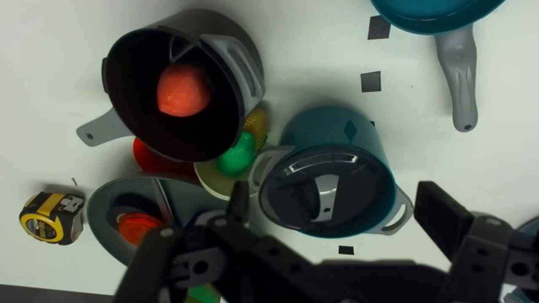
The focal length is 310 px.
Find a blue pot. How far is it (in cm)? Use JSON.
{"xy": [332, 196], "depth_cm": 25.4}
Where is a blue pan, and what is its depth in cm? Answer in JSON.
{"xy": [425, 17], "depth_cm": 25.0}
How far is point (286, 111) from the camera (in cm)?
32.4
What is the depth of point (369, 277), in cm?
9.0
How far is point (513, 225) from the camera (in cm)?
37.0
